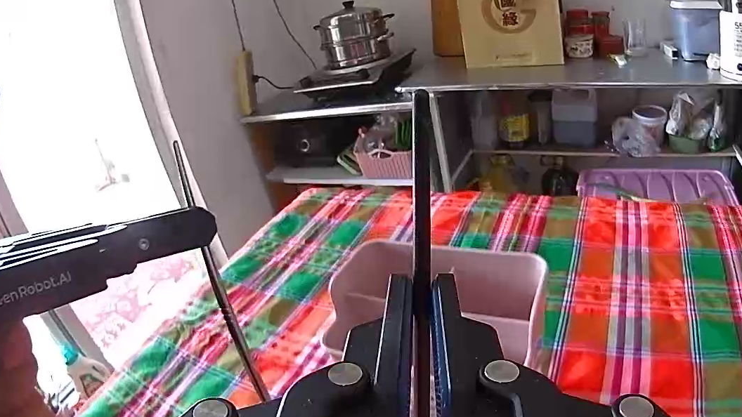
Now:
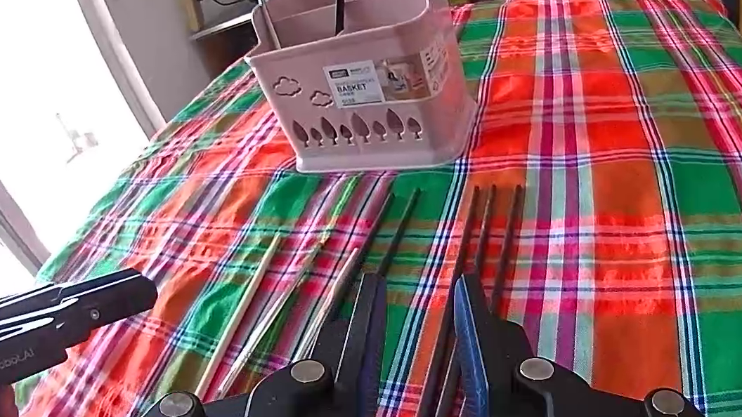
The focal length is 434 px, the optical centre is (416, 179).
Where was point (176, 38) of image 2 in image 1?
[226, 115]
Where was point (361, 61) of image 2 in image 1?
hidden
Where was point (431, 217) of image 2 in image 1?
out of view
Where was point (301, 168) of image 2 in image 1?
out of view
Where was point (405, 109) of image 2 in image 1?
out of view
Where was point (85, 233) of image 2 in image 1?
[124, 394]
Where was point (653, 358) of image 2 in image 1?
out of view
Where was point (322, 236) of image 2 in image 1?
out of view
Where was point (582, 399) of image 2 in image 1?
on the gripper
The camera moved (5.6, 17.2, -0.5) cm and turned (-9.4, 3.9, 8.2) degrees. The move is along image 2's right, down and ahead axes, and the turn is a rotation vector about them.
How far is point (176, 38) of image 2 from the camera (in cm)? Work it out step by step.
In image 1: (226, 115)
Lens distortion: too large to triangulate
Depth ≈ 136.0 cm
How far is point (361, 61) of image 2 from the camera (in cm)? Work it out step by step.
In image 1: hidden, so can't triangulate
Depth ≈ 27.9 cm
